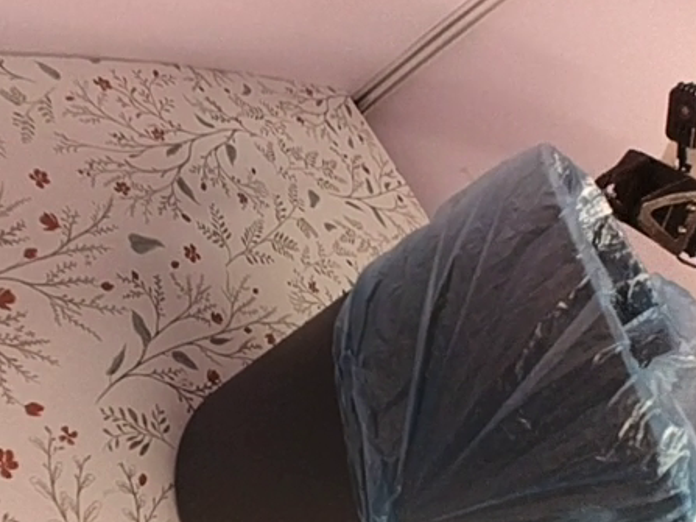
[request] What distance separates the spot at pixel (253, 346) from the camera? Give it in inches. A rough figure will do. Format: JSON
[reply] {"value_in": 17}
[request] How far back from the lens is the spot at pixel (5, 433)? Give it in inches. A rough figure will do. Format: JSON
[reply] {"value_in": 10}
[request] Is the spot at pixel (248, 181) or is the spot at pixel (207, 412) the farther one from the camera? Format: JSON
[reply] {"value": "spot at pixel (248, 181)"}
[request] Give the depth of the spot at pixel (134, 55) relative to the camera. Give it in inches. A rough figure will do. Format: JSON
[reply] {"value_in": 20}
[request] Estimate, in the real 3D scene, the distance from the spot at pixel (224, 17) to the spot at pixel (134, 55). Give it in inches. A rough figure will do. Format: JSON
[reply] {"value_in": 4}
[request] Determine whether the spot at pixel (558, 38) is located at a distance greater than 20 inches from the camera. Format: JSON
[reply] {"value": true}
